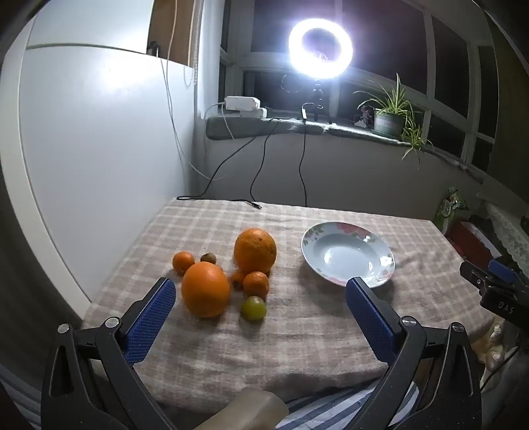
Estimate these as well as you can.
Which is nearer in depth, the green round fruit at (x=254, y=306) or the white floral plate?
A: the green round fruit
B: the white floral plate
A
